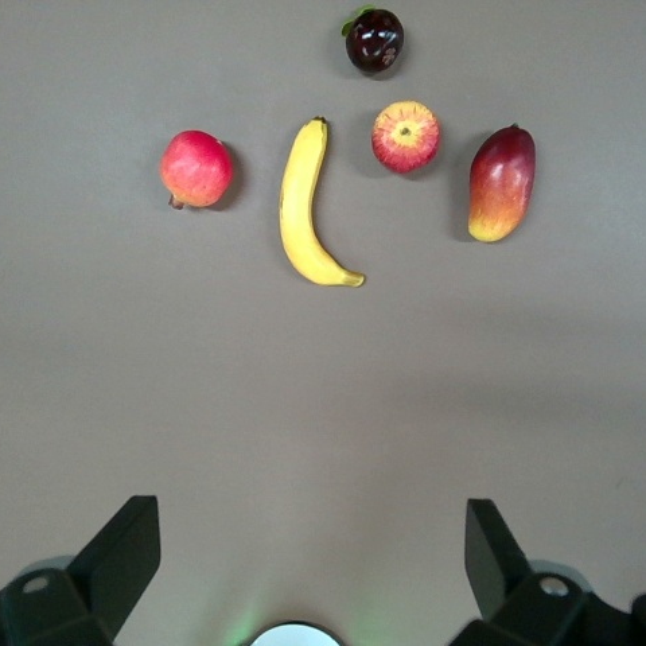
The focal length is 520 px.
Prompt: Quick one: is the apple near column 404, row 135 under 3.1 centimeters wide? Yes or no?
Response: no

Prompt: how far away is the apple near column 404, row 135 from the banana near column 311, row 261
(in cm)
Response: About 16.8 centimeters apart.

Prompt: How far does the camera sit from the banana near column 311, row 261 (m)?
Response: Depth: 0.592 meters.

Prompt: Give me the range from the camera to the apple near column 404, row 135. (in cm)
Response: Around 53.1 centimeters.

